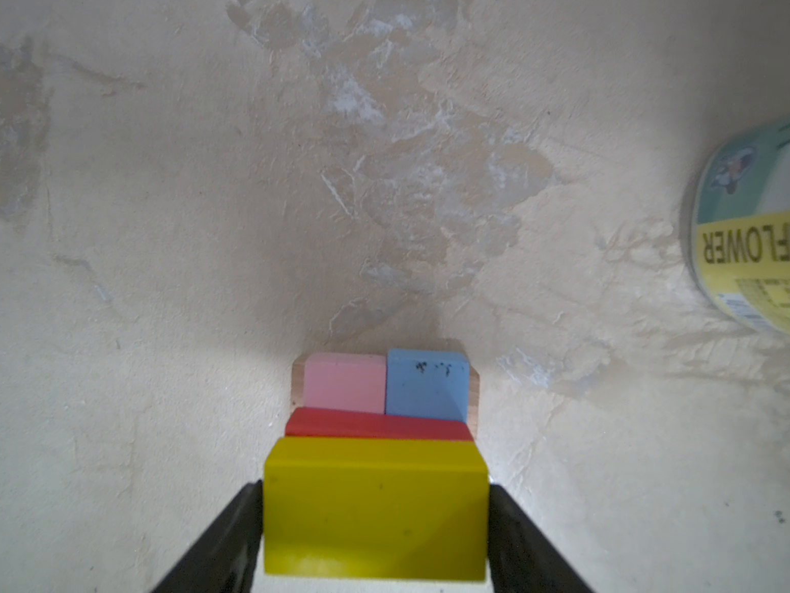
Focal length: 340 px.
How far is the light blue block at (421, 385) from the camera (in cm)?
12.2
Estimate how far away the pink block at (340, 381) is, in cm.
12.2
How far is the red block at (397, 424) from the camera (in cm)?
11.1
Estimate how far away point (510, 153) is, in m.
0.147
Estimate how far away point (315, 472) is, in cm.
9.1
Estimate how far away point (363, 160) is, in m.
0.150
